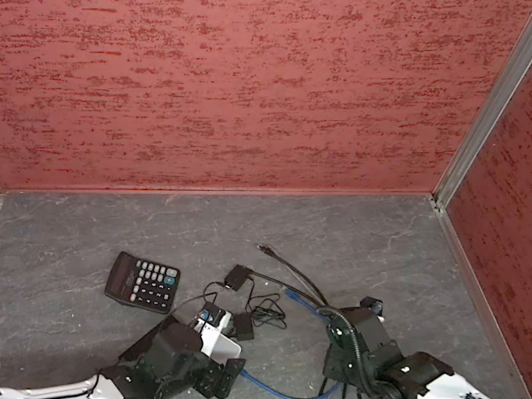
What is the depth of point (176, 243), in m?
1.138
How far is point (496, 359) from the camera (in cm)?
97.7
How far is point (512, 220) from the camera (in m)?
1.023
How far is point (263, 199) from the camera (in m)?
1.236
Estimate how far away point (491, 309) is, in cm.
108.7
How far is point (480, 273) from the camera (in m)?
1.139
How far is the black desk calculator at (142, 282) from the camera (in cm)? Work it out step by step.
Opposite edges: (135, 307), (150, 258)
True size ≈ 11.7 cm
Apparent size = √((150 − 135)² + (307 − 258)²) = 51 px
Focal length ≈ 470 px
Distance = focal length × true size / apparent size = 470 × 11.7 / 51 = 107.8 cm
